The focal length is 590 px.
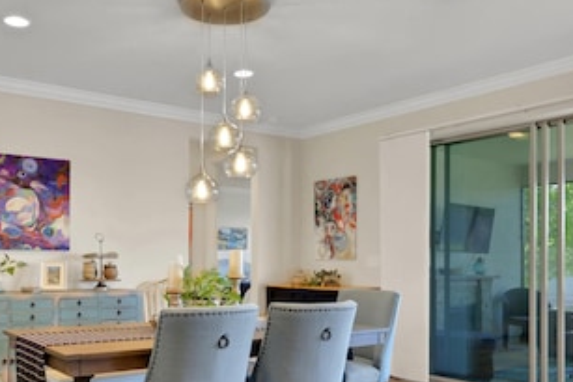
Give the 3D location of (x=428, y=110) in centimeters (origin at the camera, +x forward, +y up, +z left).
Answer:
(585, 72, -129)

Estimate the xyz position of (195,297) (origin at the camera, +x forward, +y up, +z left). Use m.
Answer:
(2.98, -0.56, 0.48)

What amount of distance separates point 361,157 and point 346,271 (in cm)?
123

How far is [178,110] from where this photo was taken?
5.97m

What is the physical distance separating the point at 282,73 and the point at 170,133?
1.57 meters

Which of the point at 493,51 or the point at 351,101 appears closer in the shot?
the point at 493,51

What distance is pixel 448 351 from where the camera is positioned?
5.65m

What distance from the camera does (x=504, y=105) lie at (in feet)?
17.3

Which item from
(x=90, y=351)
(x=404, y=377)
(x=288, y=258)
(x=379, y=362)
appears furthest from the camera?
(x=288, y=258)

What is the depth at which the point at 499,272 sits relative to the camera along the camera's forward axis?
5389 millimetres

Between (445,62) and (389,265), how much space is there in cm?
206

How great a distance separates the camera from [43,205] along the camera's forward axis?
4972 mm

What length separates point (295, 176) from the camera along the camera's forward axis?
7.12m

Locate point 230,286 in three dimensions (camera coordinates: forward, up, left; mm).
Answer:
(3121, -518, 309)

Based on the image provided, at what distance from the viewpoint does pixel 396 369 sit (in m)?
5.78

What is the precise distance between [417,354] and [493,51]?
2744 millimetres

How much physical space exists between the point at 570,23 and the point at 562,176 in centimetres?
131

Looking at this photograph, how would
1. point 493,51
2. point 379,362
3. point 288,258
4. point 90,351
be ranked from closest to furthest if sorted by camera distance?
point 90,351 → point 379,362 → point 493,51 → point 288,258

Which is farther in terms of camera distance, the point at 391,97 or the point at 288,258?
the point at 288,258

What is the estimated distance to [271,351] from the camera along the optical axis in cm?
285

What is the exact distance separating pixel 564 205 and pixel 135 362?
12.7ft

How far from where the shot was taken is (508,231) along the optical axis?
5367 mm
